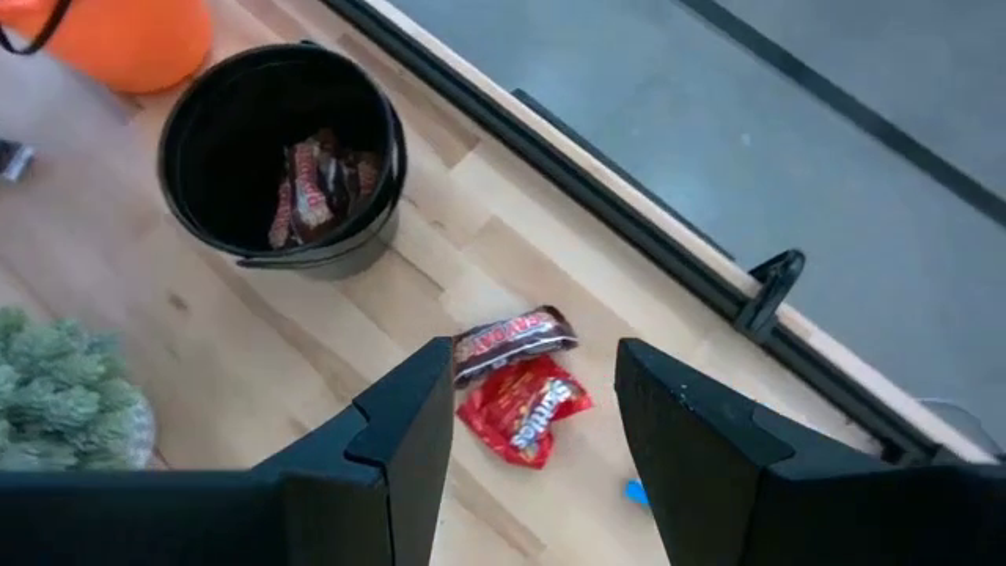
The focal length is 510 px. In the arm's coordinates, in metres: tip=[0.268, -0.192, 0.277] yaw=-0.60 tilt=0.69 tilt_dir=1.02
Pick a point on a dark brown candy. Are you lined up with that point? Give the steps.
Dark brown candy: at (500, 343)
Going straight down, the gripper lands at: (530, 426)
Gap right in the picture ≈ -0.020 m
Gap up in the picture ≈ 0.058 m
Picture right, in the arm's axes = (cos(yaw), sin(yaw)) = (cos(-0.60), sin(-0.60)) = (0.825, -0.565)
Picture up, in the arm's axes = (-sin(yaw), cos(yaw)) = (0.565, 0.825)
Move = gap right × picture right + gap up × picture up = -0.020 × (0.825, -0.565) + 0.058 × (0.565, 0.825) = (0.016, 0.059) m
Target = tip + move = (0.268, -0.192) + (0.016, 0.059) = (0.284, -0.133) m
Length of the move = √(0.016² + 0.059²) = 0.061 m
Lined up (within 0.02 m)? 0.061 ≥ 0.02, so no
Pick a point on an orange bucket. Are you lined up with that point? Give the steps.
Orange bucket: at (134, 41)
Going straight down, the gripper lands at: (530, 426)
Gap right in the picture ≈ -0.294 m
Gap up in the picture ≈ 0.274 m
Picture right, in the arm's axes = (cos(yaw), sin(yaw)) = (cos(-0.60), sin(-0.60)) = (0.825, -0.565)
Picture up, in the arm's axes = (-sin(yaw), cos(yaw)) = (0.565, 0.825)
Move = gap right × picture right + gap up × picture up = -0.294 × (0.825, -0.565) + 0.274 × (0.565, 0.825) = (-0.088, 0.392) m
Target = tip + move = (0.268, -0.192) + (-0.088, 0.392) = (0.180, 0.200) m
Length of the move = √((-0.088)² + 0.392²) = 0.402 m
Lined up (within 0.02 m)? 0.402 ≥ 0.02, so no
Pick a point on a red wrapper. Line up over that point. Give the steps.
Red wrapper: at (528, 395)
Going straight down, the gripper lands at: (530, 426)
Gap right in the picture ≈ 0.000 m
Gap up in the picture ≈ 0.022 m
Picture right, in the arm's axes = (cos(yaw), sin(yaw)) = (cos(-0.60), sin(-0.60)) = (0.825, -0.565)
Picture up, in the arm's axes = (-sin(yaw), cos(yaw)) = (0.565, 0.825)
Move = gap right × picture right + gap up × picture up = 0.000 × (0.825, -0.565) + 0.022 × (0.565, 0.825) = (0.012, 0.018) m
Target = tip + move = (0.268, -0.192) + (0.012, 0.018) = (0.280, -0.174) m
Length of the move = √(0.012² + 0.018²) = 0.022 m
Lined up before the move (within 0.02 m)? 0.022 ≥ 0.02, so no
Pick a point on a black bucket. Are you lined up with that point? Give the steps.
Black bucket: at (285, 91)
Going straight down, the gripper lands at: (530, 426)
Gap right in the picture ≈ -0.170 m
Gap up in the picture ≈ 0.224 m
Picture right, in the arm's axes = (cos(yaw), sin(yaw)) = (cos(-0.60), sin(-0.60)) = (0.825, -0.565)
Picture up, in the arm's axes = (-sin(yaw), cos(yaw)) = (0.565, 0.825)
Move = gap right × picture right + gap up × picture up = -0.170 × (0.825, -0.565) + 0.224 × (0.565, 0.825) = (-0.014, 0.281) m
Target = tip + move = (0.268, -0.192) + (-0.014, 0.281) = (0.254, 0.089) m
Length of the move = √((-0.014)² + 0.281²) = 0.281 m
Lined up (within 0.02 m)? 0.281 ≥ 0.02, so no
